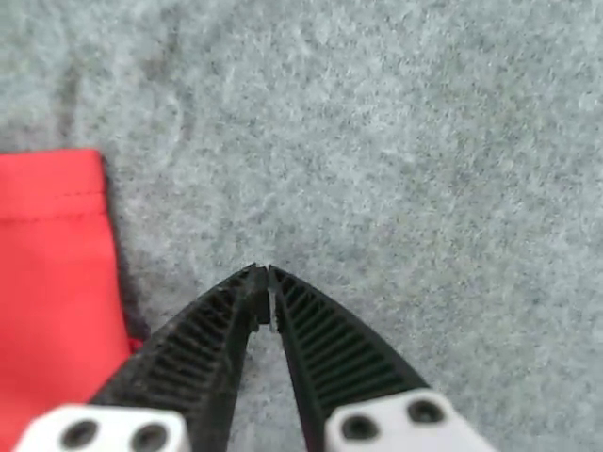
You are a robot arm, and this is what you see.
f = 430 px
> Estimate depth: point (561, 348).
[A] 0.171 m
[B] 0.094 m
[C] 0.029 m
[D] 0.052 m
A
> Judge whether point (246, 189) lies more than 0.05 m away from the camera.
[A] Yes
[B] No
A
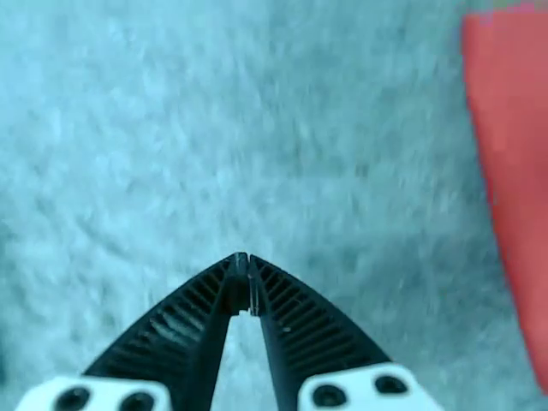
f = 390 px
> Estimate depth: point (75, 275).
[A] 0.250 m
[B] 0.157 m
[C] 0.397 m
[D] 0.632 m
B
> Judge whether point (48, 196) lies more than 0.3 m away from the camera.
[A] Yes
[B] No
B
